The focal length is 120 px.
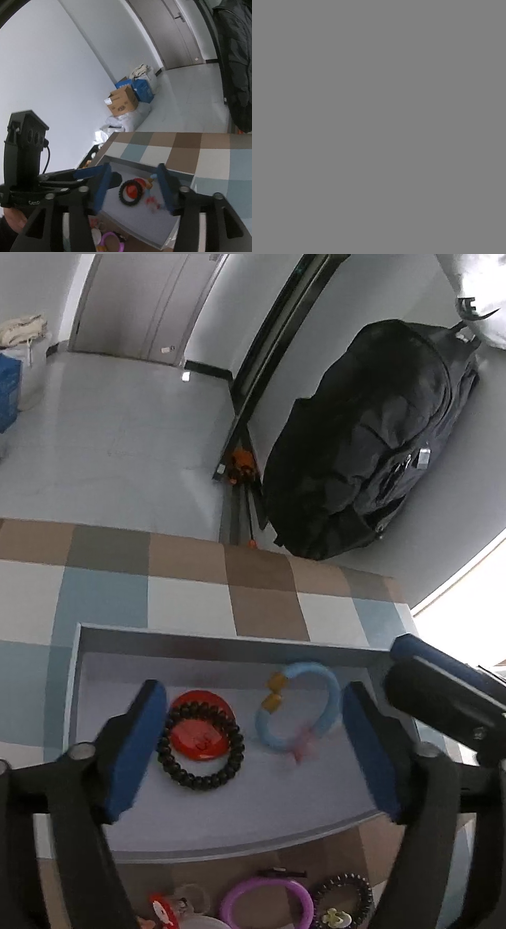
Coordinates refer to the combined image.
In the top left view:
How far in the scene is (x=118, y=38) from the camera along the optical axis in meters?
1.398

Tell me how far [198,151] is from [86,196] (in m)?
0.211

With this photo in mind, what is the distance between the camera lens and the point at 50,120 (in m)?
0.878

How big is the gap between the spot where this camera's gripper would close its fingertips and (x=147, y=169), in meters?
0.059

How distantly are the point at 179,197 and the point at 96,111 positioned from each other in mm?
1191

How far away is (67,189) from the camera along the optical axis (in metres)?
0.086

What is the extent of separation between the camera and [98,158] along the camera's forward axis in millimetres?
344

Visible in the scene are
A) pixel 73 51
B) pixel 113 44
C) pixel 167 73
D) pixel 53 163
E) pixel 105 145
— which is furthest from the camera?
pixel 167 73

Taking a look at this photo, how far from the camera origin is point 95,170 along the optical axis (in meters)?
0.177

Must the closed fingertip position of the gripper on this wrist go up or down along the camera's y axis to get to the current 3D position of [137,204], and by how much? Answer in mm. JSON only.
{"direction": "down", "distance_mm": 91}

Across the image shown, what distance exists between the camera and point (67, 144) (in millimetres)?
984

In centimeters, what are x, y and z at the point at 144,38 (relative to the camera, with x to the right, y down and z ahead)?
(31.7, -171.1, 184.4)

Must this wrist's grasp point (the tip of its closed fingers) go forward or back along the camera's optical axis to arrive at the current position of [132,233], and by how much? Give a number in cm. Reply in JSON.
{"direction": "back", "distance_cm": 3.0}

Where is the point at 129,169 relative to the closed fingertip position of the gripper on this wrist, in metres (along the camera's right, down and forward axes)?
(-0.004, 0.036, 0.092)

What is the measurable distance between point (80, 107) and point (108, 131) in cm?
36.3

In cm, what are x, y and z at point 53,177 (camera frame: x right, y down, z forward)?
(-10.9, 7.3, 14.2)

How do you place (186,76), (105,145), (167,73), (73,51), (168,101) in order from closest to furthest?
(105,145)
(73,51)
(168,101)
(186,76)
(167,73)

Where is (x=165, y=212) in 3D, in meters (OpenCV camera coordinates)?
(0.059, 0.132, 0.143)

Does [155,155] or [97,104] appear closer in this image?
[155,155]

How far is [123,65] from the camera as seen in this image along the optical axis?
4.875ft

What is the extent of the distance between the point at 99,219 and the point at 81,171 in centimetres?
11.4

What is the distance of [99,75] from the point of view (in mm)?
1197

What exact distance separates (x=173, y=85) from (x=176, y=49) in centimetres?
98.2

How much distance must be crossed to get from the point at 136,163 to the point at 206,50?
7.660 feet

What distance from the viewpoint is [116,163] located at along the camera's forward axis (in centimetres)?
23.9

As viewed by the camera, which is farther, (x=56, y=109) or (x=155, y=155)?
(x=56, y=109)
